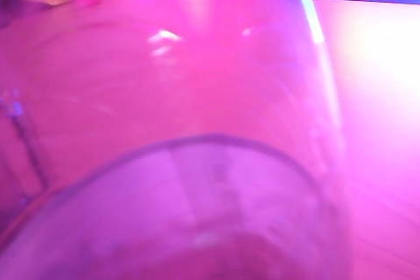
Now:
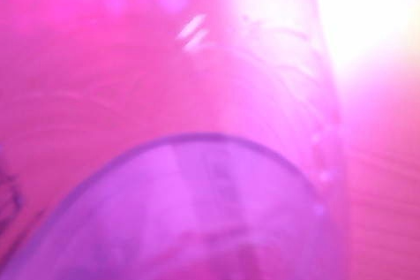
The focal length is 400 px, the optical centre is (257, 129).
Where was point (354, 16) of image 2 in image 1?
out of view
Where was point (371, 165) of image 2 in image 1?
[418, 226]
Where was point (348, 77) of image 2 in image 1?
[417, 122]
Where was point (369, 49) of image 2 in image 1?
out of view
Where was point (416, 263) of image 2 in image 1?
out of view
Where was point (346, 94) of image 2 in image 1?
[409, 140]
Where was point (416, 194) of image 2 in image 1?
out of view
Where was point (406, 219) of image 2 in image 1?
out of view
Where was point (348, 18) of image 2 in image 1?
out of view
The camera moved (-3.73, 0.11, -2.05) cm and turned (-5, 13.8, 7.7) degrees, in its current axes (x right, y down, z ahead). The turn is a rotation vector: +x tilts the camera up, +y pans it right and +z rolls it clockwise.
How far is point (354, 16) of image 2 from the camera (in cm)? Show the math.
Same point in image 1: out of view, so can't triangulate
Depth: about 43.8 cm
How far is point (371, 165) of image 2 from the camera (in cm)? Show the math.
Same point in image 1: (418, 226)
Lens distortion: small
Corrected for the turn = (418, 226) rotated by (5, -13.8, -7.7) degrees = (321, 170)
Disparity in x = 321 - 371 = -50 px
Pixels from centre = 321 - 257 = 64 px
Depth = (focal length * move right - pixels from centre * move ahead) / disparity = (400 * (-3.73) - 64 * (-2.05)) / (-50) = (-1492 - (-131.2)) / (-50) = -1360.8 / (-50) = 27.2 cm
